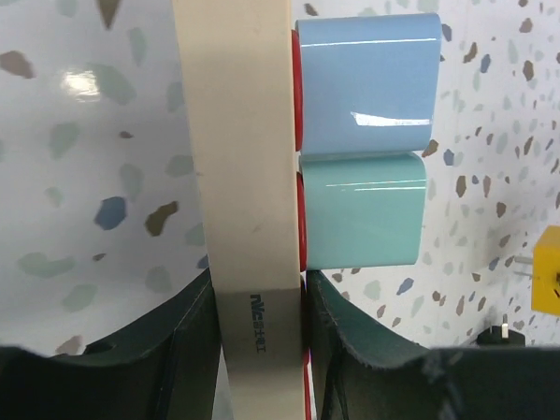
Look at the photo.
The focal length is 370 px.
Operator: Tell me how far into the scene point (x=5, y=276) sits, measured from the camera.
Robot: 146 mm.
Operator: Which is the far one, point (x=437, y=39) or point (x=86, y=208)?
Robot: Point (x=86, y=208).
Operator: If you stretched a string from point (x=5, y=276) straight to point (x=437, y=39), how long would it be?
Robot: 180 mm.
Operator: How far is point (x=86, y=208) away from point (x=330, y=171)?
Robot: 106 mm.
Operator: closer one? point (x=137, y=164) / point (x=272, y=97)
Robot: Point (x=272, y=97).
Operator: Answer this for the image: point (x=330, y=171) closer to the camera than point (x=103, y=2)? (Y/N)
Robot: Y.
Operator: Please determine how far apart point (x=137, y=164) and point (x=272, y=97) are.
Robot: 92 mm.
